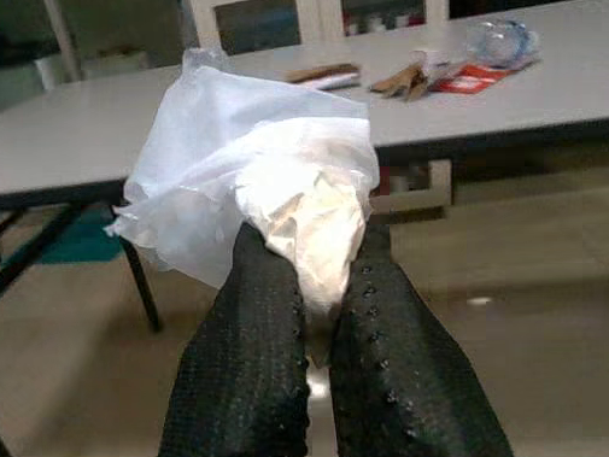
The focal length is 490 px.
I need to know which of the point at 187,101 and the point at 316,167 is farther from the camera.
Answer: point at 187,101
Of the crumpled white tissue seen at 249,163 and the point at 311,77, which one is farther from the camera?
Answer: point at 311,77
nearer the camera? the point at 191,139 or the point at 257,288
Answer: point at 257,288
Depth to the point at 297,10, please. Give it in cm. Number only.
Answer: 127.7
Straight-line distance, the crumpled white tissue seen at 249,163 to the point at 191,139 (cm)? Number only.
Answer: 3.4
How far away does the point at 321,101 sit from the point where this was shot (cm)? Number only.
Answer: 13.4
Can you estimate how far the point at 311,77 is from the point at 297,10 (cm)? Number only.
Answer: 76.2
